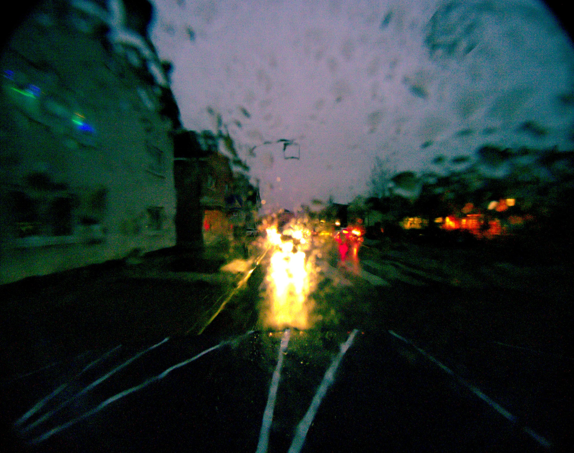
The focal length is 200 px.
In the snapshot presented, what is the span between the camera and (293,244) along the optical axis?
51.1 feet

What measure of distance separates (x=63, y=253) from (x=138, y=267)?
258 centimetres

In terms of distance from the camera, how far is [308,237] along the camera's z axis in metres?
43.1

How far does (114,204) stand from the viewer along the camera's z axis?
6.74 m

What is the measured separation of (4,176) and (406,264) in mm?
12308

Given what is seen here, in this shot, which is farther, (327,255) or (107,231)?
(327,255)

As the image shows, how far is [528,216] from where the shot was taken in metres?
23.6

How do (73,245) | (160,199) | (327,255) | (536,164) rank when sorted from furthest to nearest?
(536,164) → (327,255) → (160,199) → (73,245)

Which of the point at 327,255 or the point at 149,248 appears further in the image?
the point at 327,255

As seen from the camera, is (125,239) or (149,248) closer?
(125,239)

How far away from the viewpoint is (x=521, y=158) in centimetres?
2339

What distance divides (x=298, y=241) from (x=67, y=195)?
1247 cm

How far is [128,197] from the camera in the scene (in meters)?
7.42

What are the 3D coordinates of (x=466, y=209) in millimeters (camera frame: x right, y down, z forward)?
(13590, -1487, 15400)

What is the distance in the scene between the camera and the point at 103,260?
627cm

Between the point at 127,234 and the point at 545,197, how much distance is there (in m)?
12.0

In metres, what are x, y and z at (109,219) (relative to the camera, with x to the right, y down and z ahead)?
(-5.78, -0.31, 6.51)

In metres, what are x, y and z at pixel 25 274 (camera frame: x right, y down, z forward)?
(-5.55, 0.97, 4.25)

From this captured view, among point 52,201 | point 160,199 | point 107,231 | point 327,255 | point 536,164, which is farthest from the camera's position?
point 536,164

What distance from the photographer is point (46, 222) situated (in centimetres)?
475

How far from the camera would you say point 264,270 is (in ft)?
26.5

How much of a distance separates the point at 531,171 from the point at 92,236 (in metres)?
39.2

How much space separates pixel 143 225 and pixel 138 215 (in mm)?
474
